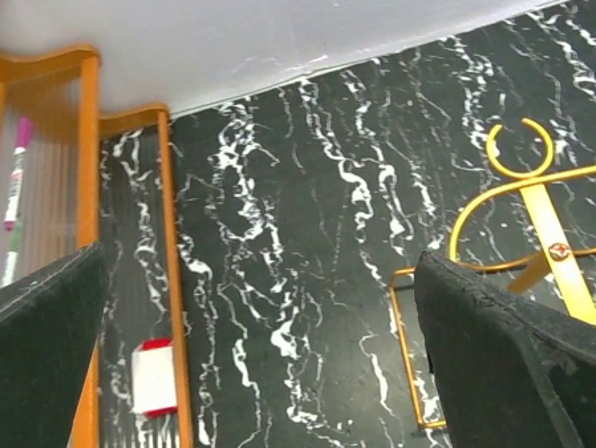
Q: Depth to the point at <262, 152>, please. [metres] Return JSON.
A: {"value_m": 0.695}
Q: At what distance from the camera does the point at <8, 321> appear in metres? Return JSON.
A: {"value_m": 0.091}
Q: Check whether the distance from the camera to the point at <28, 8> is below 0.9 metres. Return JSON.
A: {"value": true}
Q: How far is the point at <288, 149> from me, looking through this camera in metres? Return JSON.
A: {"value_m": 0.692}
